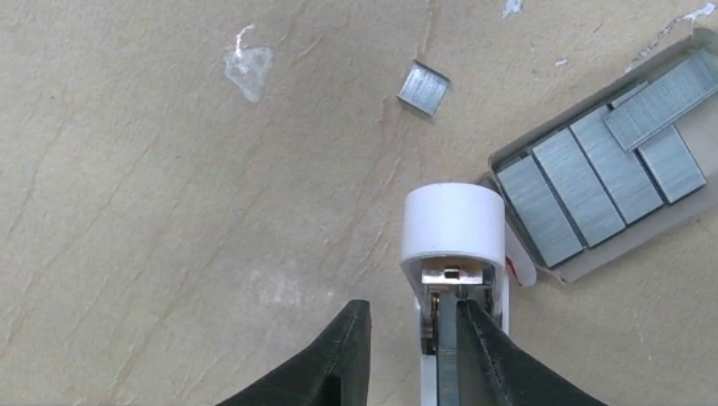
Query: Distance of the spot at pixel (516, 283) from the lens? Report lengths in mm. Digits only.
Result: 177
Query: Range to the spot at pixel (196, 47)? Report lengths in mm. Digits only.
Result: 196
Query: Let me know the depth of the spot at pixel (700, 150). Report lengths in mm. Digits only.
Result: 159
